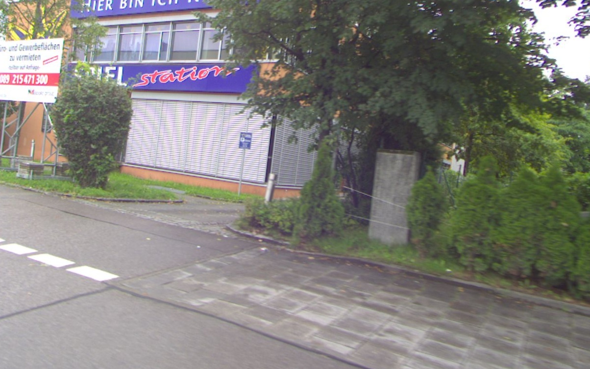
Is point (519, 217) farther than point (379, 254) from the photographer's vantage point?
No

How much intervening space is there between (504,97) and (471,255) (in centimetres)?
422

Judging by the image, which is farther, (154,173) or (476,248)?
(154,173)

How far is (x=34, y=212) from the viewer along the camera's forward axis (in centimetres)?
776

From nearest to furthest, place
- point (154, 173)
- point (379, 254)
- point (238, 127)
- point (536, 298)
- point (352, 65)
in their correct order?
point (536, 298)
point (379, 254)
point (352, 65)
point (238, 127)
point (154, 173)

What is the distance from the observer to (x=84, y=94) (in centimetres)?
1035

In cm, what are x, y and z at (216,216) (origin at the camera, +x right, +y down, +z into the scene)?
(-168, 65, 1020)

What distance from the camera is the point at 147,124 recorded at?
64.5 feet

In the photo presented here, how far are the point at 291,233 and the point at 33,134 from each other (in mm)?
20423

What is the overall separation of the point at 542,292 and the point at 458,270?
899 millimetres

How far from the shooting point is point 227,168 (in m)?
17.8

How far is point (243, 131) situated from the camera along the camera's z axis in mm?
17544

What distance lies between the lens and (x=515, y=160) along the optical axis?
24.9m

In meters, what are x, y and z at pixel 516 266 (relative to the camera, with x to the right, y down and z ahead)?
(2.51, 0.90, 5.87)

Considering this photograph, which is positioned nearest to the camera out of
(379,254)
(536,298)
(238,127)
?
(536,298)

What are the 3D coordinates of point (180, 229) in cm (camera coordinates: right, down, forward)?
(-188, 70, 778)

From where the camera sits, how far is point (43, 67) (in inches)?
439

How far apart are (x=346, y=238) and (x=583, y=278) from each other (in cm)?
286

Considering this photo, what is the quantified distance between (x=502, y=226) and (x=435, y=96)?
255 cm

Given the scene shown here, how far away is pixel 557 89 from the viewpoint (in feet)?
30.1

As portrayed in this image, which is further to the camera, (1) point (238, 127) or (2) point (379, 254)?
(1) point (238, 127)

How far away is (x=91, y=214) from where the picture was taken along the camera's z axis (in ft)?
26.5

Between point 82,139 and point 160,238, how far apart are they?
4.90 m
